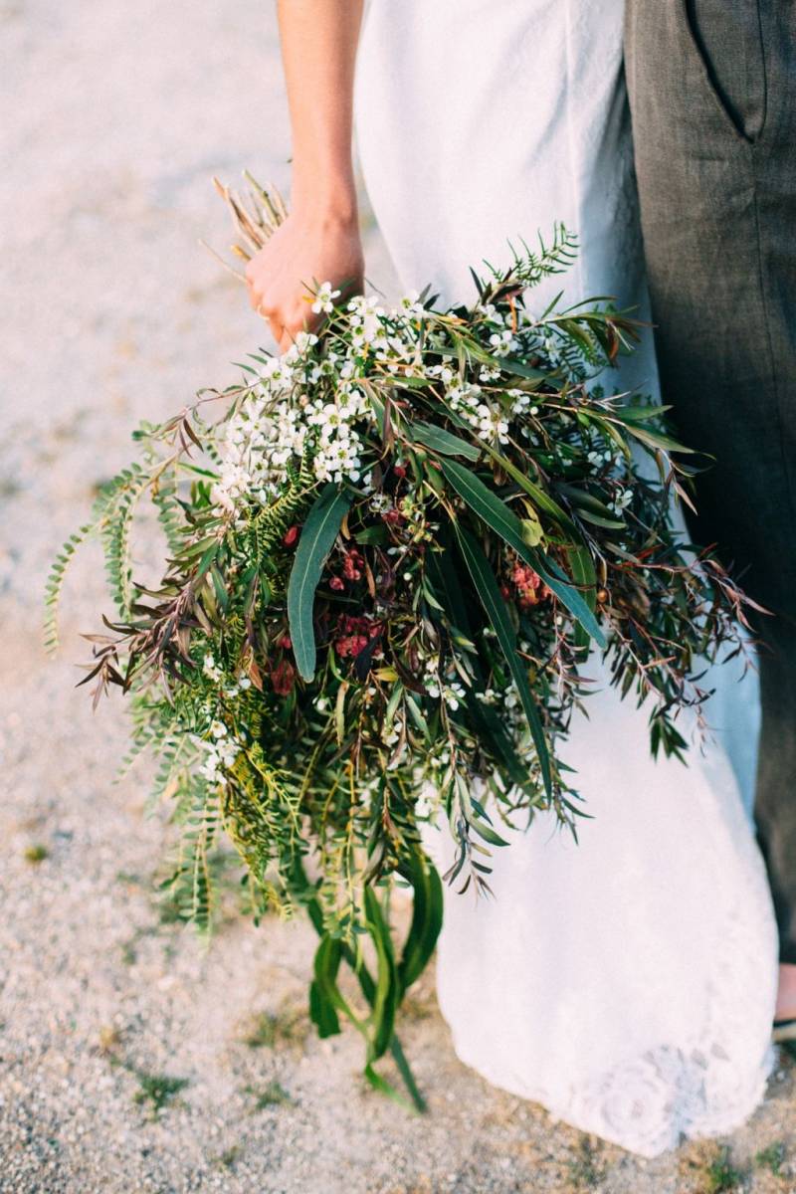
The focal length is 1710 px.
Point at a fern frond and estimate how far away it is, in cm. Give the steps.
Position in the image: (121, 533)
Edges: (121, 616), (126, 468)
Apparent span = sqrt((126 - 121)^2 + (616 - 468)^2) = 148 px
Real span ≈ 10.4 cm
Depth = focal length * real span / apparent span = 1710 * 10.4 / 148 = 120.2 cm
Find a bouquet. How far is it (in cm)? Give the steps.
Position in the image: (399, 603)
Edges: (263, 911), (563, 231)
Apparent span = sqrt((563 - 263)^2 + (911 - 231)^2) = 743 px
Real span ≈ 49.1 cm
Depth = focal length * real span / apparent span = 1710 * 49.1 / 743 = 113.0 cm
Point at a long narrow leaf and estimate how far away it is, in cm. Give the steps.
Position in the image: (506, 644)
Edges: (461, 526), (551, 794)
Apparent span = sqrt((551 - 461)^2 + (794 - 526)^2) = 283 px
Real span ≈ 17.8 cm
Depth = focal length * real span / apparent span = 1710 * 17.8 / 283 = 107.6 cm
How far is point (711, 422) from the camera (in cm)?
124.4
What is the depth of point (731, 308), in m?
1.20
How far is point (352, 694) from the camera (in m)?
1.13
